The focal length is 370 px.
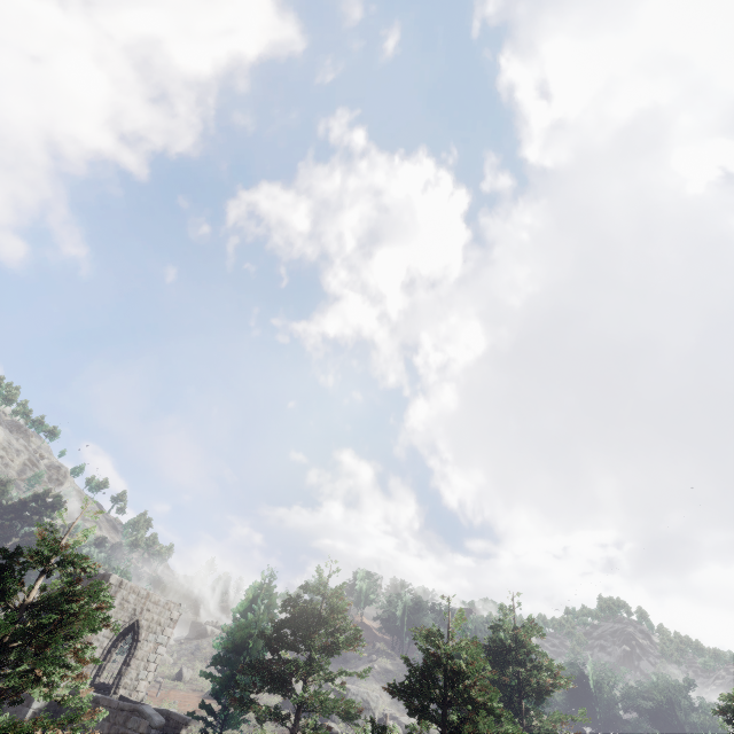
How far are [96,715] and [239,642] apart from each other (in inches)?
730

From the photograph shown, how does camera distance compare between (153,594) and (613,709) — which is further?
(613,709)

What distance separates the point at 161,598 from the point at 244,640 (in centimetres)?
614

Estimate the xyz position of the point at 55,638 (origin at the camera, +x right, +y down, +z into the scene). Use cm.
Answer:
(-730, 636, 860)

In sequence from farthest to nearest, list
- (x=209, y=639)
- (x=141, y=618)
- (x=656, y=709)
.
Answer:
(x=209, y=639), (x=656, y=709), (x=141, y=618)

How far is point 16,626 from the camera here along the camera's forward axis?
912cm

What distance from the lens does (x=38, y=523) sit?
937cm

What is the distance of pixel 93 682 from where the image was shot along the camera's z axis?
71.0ft

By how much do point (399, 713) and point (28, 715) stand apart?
53460 millimetres

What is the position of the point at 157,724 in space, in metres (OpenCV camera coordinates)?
(-8.51, 14.53, 14.92)

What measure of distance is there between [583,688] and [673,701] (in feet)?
36.1

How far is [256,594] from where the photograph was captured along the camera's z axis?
35562 mm

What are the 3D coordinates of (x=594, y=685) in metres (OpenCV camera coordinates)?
(30.53, 42.68, 49.22)

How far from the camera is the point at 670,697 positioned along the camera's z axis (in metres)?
49.6

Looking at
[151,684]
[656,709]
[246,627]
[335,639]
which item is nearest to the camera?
[335,639]

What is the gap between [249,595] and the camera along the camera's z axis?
114ft

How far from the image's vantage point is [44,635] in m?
8.50

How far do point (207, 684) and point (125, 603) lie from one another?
40774 mm

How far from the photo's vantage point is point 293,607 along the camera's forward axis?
19.2m

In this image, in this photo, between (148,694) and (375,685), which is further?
(375,685)

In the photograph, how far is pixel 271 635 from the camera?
62.5 ft

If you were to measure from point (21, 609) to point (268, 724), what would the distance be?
121 ft

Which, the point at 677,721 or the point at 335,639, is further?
the point at 677,721
